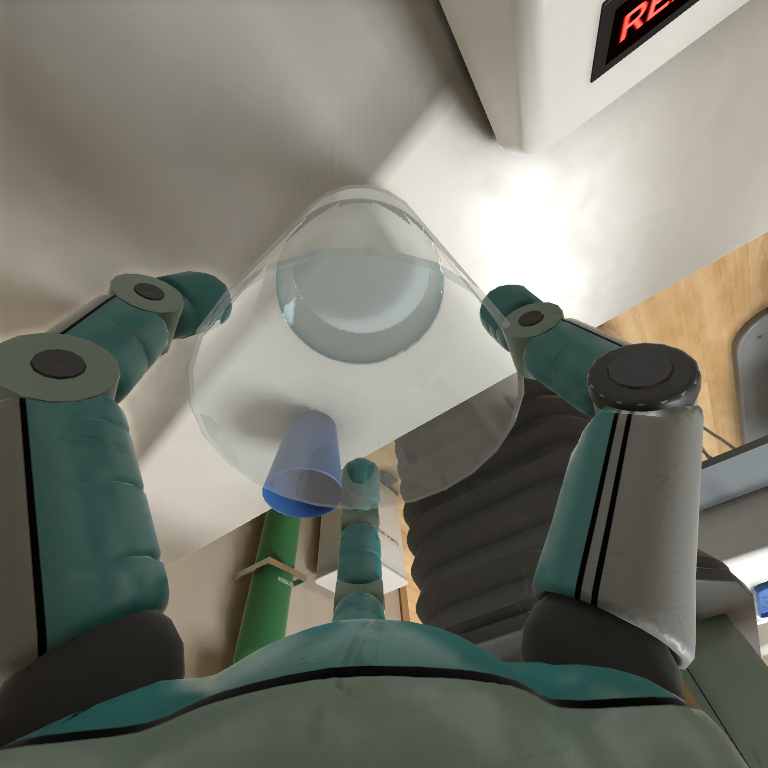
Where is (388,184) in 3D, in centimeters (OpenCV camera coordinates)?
(0.3, -13.2, 23.0)

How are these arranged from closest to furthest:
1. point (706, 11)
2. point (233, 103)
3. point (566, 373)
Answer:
point (566, 373), point (706, 11), point (233, 103)

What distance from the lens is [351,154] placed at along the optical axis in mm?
219

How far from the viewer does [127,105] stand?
19.8 centimetres

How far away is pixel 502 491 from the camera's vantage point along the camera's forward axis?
41.0 cm

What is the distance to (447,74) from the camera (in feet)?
0.66

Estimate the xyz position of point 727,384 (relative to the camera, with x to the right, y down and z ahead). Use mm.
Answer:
(1580, 2, 1597)

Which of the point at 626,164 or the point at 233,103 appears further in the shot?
the point at 626,164

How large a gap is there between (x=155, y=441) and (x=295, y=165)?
0.29m

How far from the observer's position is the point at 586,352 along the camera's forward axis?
78mm

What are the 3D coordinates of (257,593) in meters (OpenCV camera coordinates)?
(-0.404, 0.670, 1.110)

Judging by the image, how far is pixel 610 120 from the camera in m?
0.22

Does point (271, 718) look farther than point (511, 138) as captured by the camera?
No

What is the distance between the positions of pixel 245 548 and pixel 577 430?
1286mm

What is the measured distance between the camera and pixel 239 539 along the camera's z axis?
1.30 metres

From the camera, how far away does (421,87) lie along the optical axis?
0.20 metres

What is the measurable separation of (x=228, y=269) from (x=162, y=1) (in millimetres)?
135

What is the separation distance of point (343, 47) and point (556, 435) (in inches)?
16.10

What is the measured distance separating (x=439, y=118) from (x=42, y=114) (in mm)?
229

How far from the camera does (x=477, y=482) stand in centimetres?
43.7

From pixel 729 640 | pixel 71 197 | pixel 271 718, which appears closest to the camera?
pixel 271 718

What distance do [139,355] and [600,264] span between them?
310mm

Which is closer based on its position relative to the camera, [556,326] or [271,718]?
[271,718]
